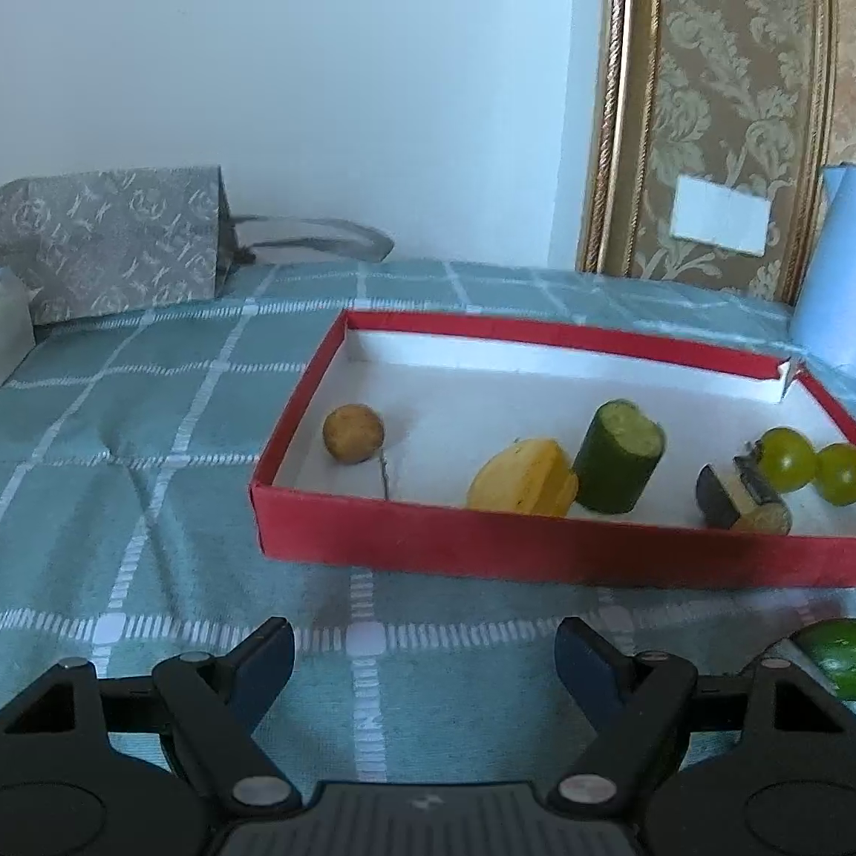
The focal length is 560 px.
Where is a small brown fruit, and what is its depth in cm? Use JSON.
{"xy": [354, 433], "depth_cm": 23.9}
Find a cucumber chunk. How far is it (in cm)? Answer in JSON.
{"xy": [621, 457], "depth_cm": 21.5}
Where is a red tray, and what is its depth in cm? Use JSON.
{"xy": [580, 550], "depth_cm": 18.7}
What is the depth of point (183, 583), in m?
0.185
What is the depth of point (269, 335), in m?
0.374
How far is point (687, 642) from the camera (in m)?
0.181
